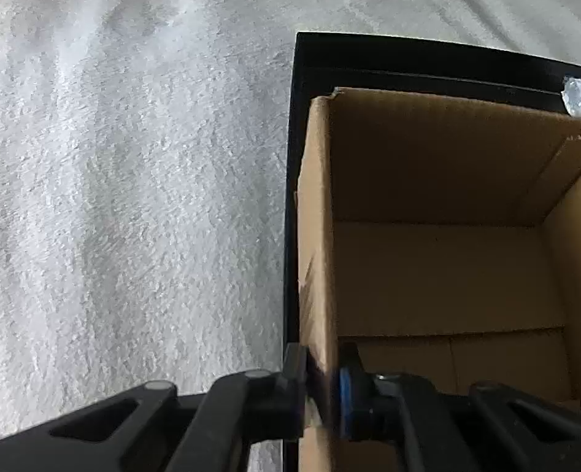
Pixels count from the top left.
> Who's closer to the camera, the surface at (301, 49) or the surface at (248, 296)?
surface at (248, 296)
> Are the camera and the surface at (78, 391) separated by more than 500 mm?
No.
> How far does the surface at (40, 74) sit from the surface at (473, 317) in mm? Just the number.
381
